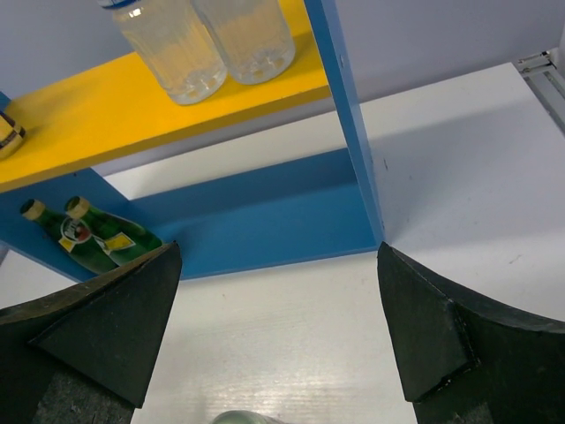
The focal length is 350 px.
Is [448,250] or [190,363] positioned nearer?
[448,250]

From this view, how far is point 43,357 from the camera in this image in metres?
0.069

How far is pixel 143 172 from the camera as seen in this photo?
2.535 ft

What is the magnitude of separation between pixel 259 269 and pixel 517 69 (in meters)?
0.564

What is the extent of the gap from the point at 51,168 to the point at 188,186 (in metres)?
0.327

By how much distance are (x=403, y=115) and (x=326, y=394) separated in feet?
1.503

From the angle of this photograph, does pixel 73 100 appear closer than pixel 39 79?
Yes

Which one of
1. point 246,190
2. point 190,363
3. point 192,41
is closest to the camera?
point 192,41

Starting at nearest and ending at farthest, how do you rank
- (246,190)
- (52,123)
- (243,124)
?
(52,123), (246,190), (243,124)

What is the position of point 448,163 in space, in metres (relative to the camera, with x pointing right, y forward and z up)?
(0.236, 0.514, 0.069)

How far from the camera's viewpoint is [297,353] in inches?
17.04

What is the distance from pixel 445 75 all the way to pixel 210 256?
527 millimetres

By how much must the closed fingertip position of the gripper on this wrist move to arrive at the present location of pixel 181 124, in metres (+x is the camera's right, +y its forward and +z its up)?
(-0.092, 0.161, 0.096)

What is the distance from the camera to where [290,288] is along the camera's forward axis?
487 mm

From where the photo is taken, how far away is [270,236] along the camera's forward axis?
0.539 m

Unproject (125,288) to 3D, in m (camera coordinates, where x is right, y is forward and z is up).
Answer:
(-0.048, 0.102, -0.023)

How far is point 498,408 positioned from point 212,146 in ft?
2.382

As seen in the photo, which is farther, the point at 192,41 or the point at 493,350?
the point at 192,41

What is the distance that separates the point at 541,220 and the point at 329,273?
272 mm

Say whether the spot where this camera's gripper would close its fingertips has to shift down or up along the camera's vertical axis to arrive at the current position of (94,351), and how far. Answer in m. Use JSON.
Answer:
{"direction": "down", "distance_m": 0.017}

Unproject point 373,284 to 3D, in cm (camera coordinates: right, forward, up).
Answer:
(10.9, 44.9, -9.7)

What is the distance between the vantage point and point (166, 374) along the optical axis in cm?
47.7

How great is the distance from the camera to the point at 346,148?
587 mm

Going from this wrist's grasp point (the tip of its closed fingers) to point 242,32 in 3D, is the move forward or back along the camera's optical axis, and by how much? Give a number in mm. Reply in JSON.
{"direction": "forward", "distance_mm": 118}

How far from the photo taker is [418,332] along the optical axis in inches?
3.88

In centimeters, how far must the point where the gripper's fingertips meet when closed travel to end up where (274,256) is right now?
36.9

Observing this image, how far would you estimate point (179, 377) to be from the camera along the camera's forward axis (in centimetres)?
46.9
